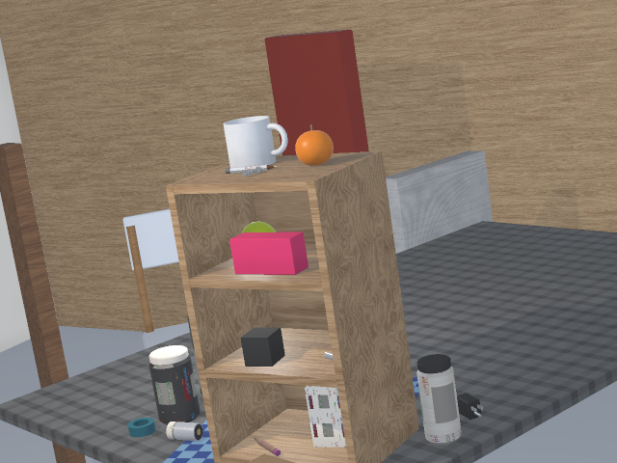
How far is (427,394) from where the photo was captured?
201.2 centimetres

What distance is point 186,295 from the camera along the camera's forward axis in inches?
79.63

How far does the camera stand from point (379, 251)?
199.1cm

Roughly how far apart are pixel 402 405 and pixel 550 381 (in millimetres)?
346

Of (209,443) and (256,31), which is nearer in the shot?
(209,443)

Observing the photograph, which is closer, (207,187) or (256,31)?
(207,187)

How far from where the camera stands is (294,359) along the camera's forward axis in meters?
2.029

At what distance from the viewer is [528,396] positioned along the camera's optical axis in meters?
2.182

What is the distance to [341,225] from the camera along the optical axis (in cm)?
189.0

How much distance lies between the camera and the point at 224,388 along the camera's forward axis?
2092 mm

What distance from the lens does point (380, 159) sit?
1.995 m

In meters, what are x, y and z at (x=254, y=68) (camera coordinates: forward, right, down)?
(4.826, -0.221, -0.659)

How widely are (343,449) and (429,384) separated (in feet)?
0.612

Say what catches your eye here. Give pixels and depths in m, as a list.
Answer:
- mug (253, 141): 2.017 m

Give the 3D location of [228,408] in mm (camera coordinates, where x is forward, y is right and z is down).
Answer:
(2104, -141, 313)

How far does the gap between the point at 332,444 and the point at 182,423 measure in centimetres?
32.0

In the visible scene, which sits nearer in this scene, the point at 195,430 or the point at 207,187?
the point at 207,187

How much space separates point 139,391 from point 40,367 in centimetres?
118.5
